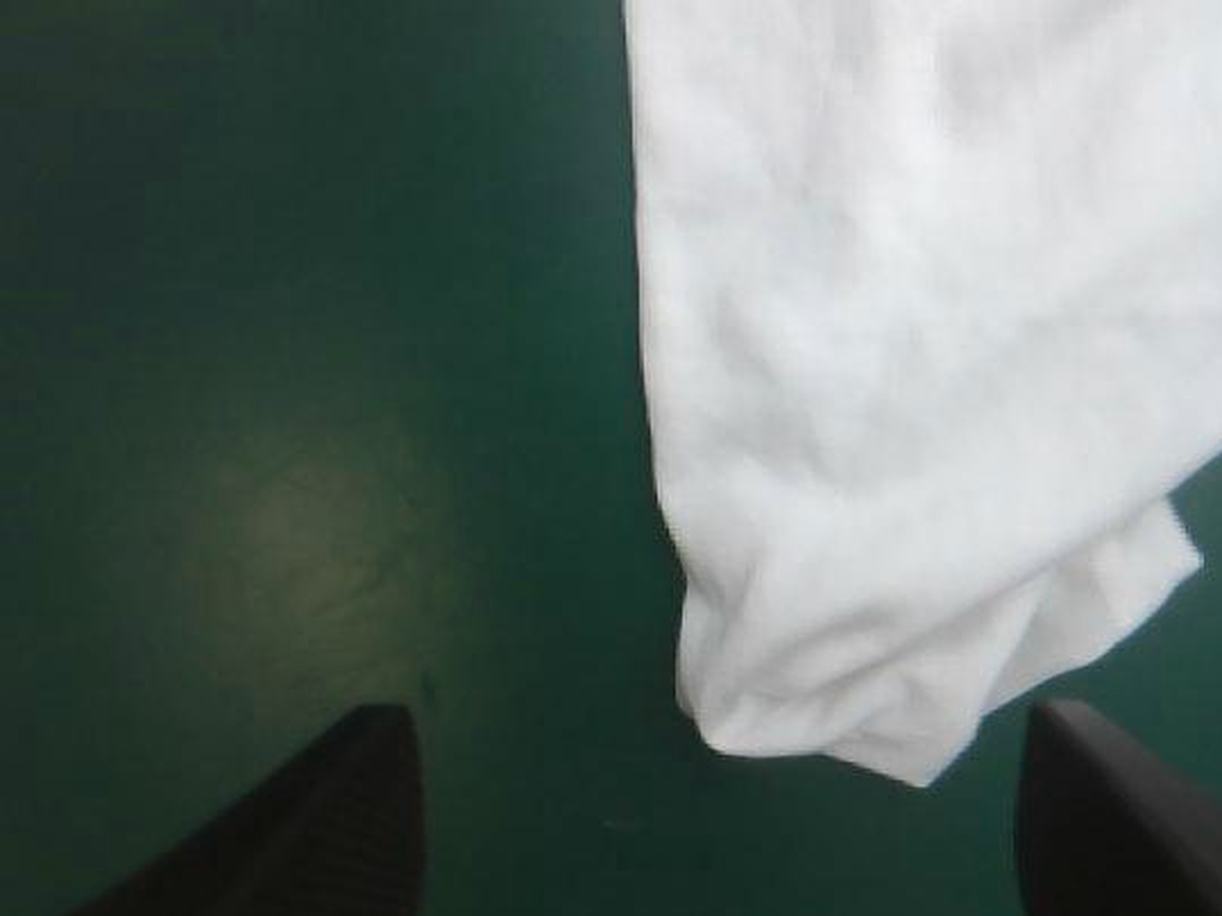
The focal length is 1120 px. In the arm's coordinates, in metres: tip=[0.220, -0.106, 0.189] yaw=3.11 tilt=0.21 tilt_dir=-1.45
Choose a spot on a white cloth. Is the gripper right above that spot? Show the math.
White cloth: at (989, 259)
Going straight down, the gripper lands at: (740, 578)
Error right in the image ≈ 0.048 m
Error up in the image ≈ 0.059 m
Image right, in the arm's axes = (cos(yaw), sin(yaw)) = (cos(3.11), sin(3.11)) = (-1.000, 0.032)
Image up, in the arm's axes = (-sin(yaw), cos(yaw)) = (-0.032, -1.000)
Move = error right × image right + error up × image up = 0.048 × (-1.000, 0.032) + 0.059 × (-0.032, -1.000) = (-0.050, -0.057) m
Goal = tip + move = (0.220, -0.106) + (-0.050, -0.057) = (0.170, -0.163) m
Length of the move = √((-0.050)² + (-0.057)²) = 0.076 m
Lined up (within 0.02 m)? 0.076 ≥ 0.02, so no
